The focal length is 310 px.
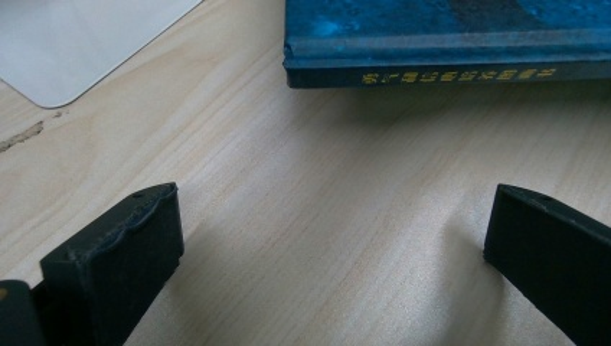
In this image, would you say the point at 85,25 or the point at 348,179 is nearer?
the point at 348,179

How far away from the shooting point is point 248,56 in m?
0.134

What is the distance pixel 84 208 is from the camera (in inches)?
4.03

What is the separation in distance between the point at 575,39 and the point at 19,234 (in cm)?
18.2

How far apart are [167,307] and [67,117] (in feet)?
0.278

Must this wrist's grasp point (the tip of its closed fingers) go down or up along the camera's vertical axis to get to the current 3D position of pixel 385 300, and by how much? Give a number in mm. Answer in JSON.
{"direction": "down", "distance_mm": 29}

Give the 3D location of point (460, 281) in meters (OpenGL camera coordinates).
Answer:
(0.046, -0.032, -0.093)

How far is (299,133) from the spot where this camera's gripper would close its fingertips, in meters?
0.025

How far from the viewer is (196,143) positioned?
11.4 centimetres

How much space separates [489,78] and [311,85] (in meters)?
0.056

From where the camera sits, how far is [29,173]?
108 millimetres

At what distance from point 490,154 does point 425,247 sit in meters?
0.044

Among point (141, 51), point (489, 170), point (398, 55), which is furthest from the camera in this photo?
point (141, 51)

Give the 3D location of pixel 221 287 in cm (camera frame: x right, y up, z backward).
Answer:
(-2.5, -3.4, -9.2)

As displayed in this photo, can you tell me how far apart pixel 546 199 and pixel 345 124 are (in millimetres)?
66

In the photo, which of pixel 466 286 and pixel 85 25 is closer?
pixel 466 286

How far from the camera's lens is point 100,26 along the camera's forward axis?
0.461 feet

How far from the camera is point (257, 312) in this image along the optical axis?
3.49 inches

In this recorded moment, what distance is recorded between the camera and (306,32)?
8.3 centimetres

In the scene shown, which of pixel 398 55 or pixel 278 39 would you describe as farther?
pixel 278 39

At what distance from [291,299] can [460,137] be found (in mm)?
83

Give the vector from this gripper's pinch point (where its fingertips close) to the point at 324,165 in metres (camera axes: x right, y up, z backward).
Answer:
(-0.003, 0.010, 0.003)

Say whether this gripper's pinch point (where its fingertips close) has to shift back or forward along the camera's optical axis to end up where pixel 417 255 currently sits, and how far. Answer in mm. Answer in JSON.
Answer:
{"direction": "back", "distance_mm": 17}

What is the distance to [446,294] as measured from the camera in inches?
3.58

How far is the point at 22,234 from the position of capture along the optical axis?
98 mm

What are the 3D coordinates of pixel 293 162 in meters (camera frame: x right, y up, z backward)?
(-0.004, 0.004, -0.111)

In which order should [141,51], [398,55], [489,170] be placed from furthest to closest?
[141,51]
[489,170]
[398,55]
